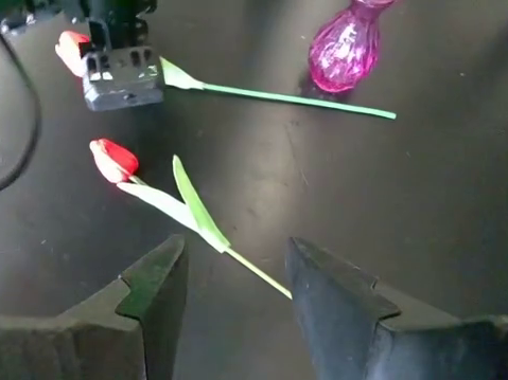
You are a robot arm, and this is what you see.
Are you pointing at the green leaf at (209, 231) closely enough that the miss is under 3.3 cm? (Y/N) N
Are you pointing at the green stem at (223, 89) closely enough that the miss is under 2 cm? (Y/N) N
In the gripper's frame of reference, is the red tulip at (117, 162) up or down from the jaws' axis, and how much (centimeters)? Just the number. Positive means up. -2.3
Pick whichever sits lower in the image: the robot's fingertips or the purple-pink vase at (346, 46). the robot's fingertips
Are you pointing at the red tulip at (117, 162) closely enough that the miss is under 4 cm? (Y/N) N
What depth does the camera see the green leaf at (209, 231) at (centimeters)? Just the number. 30.2
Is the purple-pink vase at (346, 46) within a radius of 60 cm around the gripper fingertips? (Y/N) Y
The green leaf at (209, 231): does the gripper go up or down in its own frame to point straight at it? down
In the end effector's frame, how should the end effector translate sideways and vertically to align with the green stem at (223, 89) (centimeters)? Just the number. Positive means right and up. (0.2, 3.6)
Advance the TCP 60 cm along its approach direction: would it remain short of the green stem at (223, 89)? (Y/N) N
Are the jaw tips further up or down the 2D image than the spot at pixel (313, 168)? down
